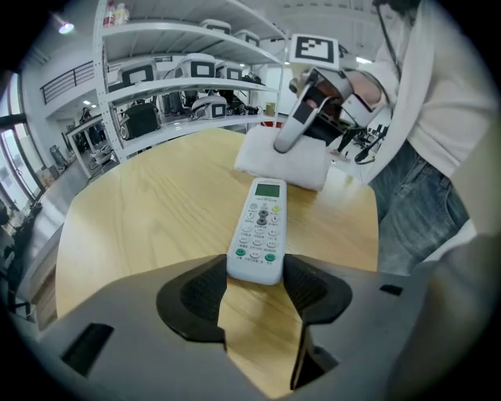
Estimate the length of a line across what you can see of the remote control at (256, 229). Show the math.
Actual size ≈ 4.6 cm
Opposite edges: (236, 226), (286, 234)
Apparent size = sqrt((286 - 236)^2 + (234 - 226)^2) = 51 px
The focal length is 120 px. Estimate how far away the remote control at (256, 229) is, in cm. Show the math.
Distance from the camera = focal length * actual size / apparent size = 120 * 4.6 / 51 = 10.8 cm
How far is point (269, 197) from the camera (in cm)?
12.7
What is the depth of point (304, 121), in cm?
13.6
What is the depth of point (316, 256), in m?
0.111
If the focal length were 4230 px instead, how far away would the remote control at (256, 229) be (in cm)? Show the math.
Distance from the camera = focal length * actual size / apparent size = 4230 * 4.6 / 51 = 381.5 cm
